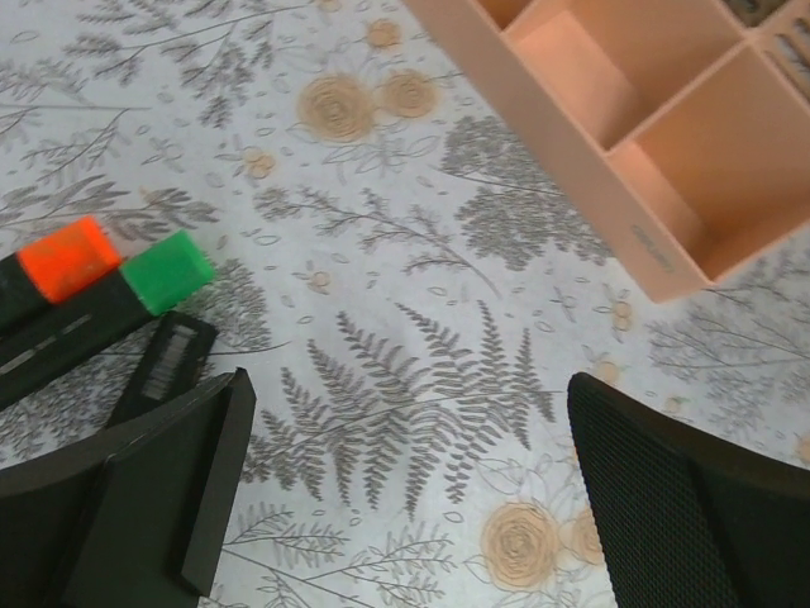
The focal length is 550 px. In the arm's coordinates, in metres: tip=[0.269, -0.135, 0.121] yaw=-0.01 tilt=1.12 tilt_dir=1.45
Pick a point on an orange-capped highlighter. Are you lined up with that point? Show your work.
Orange-capped highlighter: pixel (34, 279)
Where the gripper would land if it went straight down: (355, 402)
Error right in the image ≈ -0.136 m
Error up in the image ≈ 0.047 m
Image right, in the arm's axes = (cos(yaw), sin(yaw)) = (cos(-0.01), sin(-0.01)) = (1.000, -0.010)
Image up, in the arm's axes = (-sin(yaw), cos(yaw)) = (0.010, 1.000)
Move = error right × image right + error up × image up = -0.136 × (1.000, -0.010) + 0.047 × (0.010, 1.000) = (-0.136, 0.048) m
Goal = tip + move = (0.269, -0.135) + (-0.136, 0.048) = (0.133, -0.087) m
Length of the move = √((-0.136)² + 0.048²) = 0.144 m
Lined up (within 0.02 m)? 0.144 ≥ 0.02, so no
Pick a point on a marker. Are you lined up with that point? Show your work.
Marker: pixel (138, 291)
Where the gripper would land if it went straight down: (355, 402)
Error right in the image ≈ -0.096 m
Error up in the image ≈ 0.044 m
Image right, in the arm's axes = (cos(yaw), sin(yaw)) = (cos(-0.01), sin(-0.01)) = (1.000, -0.010)
Image up, in the arm's axes = (-sin(yaw), cos(yaw)) = (0.010, 1.000)
Move = error right × image right + error up × image up = -0.096 × (1.000, -0.010) + 0.044 × (0.010, 1.000) = (-0.096, 0.045) m
Goal = tip + move = (0.269, -0.135) + (-0.096, 0.045) = (0.173, -0.090) m
Length of the move = √((-0.096)² + 0.045²) = 0.106 m
Lined up (within 0.02 m)? 0.106 ≥ 0.02, so no
